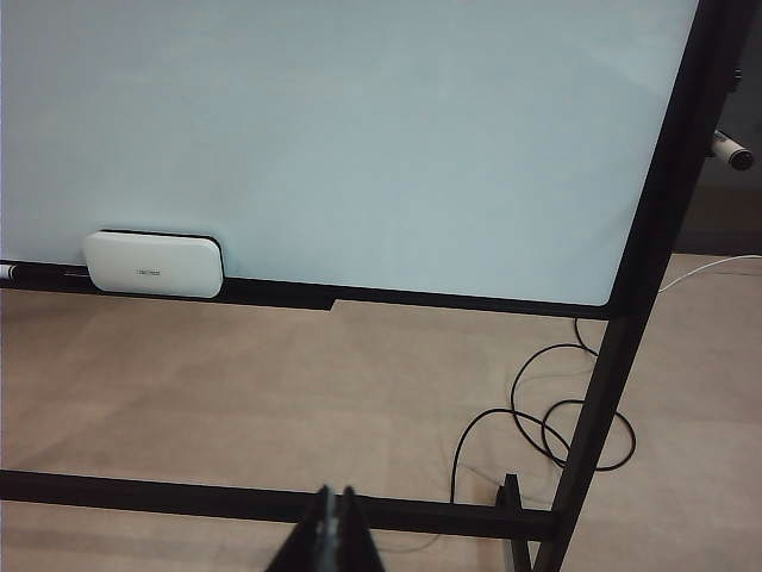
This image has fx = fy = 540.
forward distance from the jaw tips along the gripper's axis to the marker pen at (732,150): 35 centimetres
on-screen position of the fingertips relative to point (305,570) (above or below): above
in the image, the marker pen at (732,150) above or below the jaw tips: above
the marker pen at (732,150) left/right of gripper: right
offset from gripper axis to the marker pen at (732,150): right by 27 centimetres, down by 5 centimetres
